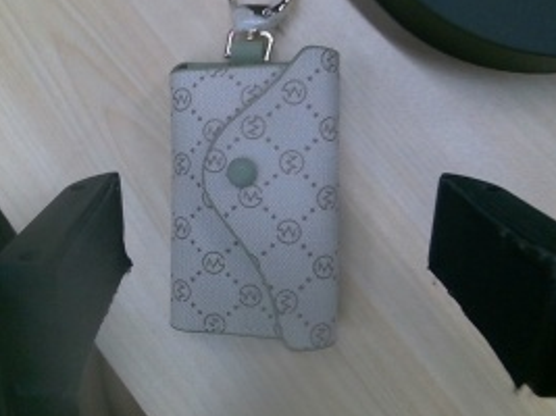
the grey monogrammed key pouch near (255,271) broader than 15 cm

no

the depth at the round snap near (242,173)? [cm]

15.8

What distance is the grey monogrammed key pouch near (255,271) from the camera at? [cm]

16.5

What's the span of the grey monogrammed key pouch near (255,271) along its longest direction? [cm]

10.0

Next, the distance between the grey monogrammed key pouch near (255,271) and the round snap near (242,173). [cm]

3.7

